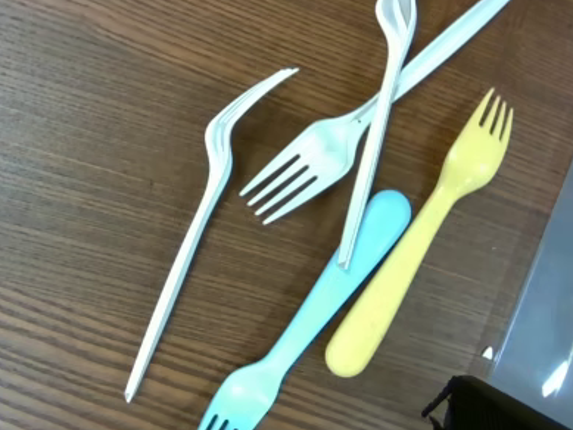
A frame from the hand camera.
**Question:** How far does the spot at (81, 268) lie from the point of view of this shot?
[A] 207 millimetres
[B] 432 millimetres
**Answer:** A

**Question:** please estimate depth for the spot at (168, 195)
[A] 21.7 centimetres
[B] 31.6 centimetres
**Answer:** A

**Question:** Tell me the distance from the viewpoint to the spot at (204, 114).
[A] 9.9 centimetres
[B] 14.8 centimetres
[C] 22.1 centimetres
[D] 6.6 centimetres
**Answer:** C

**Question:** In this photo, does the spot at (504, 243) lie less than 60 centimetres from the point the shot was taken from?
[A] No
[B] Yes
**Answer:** B

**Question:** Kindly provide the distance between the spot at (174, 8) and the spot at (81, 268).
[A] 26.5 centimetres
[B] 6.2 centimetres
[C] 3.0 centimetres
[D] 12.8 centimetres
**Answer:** D

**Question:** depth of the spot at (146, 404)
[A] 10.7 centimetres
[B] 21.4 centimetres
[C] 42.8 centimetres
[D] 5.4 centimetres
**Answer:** B

